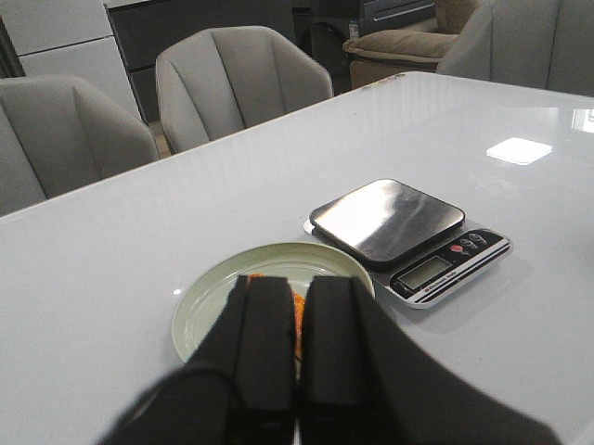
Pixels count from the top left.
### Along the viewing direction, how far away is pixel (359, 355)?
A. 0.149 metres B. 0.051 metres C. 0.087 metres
C.

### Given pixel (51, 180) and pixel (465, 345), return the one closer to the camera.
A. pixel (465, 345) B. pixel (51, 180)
A.

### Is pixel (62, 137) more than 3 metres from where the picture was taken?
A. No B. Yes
A.

